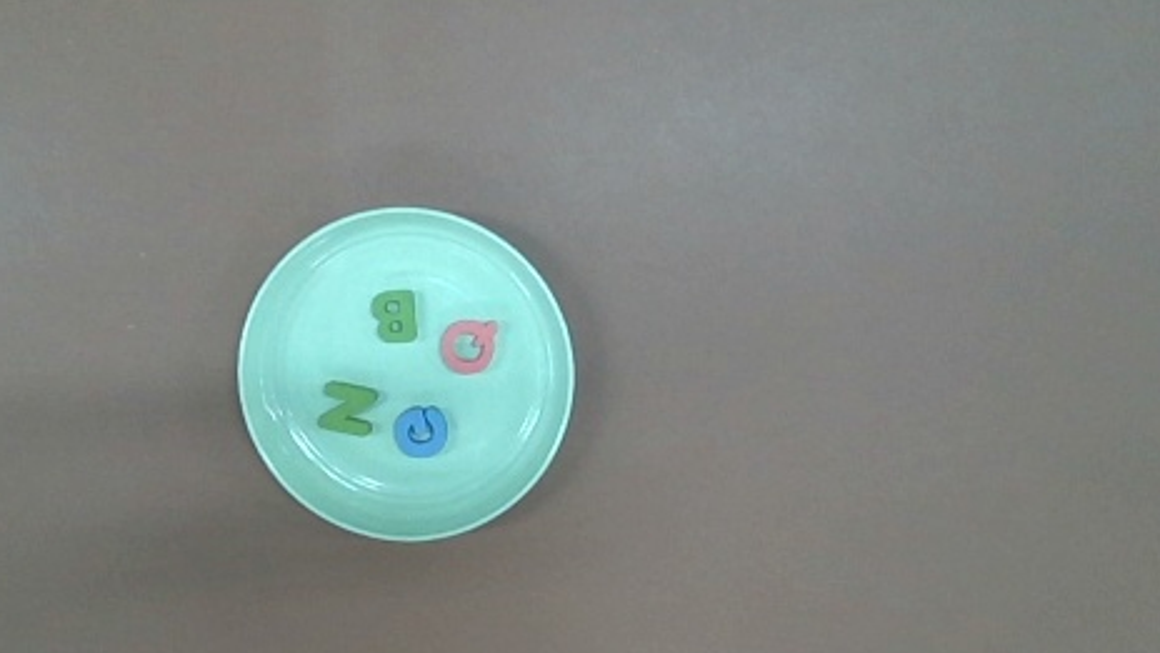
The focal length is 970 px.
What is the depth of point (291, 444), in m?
0.59
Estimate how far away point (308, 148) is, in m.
0.58
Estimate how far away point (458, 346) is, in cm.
58.5
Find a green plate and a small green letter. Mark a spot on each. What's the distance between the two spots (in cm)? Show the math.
Green plate: at (406, 366), depth ≈ 58.9 cm
Small green letter: at (396, 303), depth ≈ 58.4 cm
Difference in the image plane ≈ 3.8 cm
Depth difference = 58.9 − 58.4 = 0.5 cm
Straight-line distance = √(difference in the image plane² + depth difference²) = √(3.8² + 0.5²) = 3.8 cm
